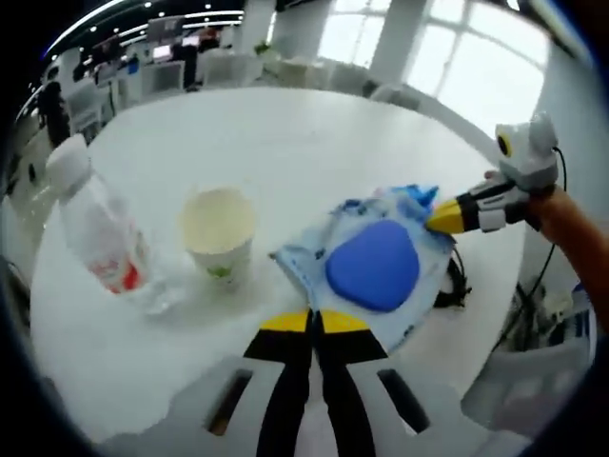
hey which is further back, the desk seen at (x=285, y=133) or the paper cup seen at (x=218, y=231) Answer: The desk
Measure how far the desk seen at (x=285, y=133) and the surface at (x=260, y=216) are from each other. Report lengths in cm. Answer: 27.7 cm
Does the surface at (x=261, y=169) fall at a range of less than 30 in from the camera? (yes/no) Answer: Yes
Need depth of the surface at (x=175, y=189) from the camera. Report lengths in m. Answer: 0.263 m
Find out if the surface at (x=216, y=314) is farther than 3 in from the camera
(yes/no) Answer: Yes
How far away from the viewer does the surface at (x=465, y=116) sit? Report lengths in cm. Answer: 151.4 cm
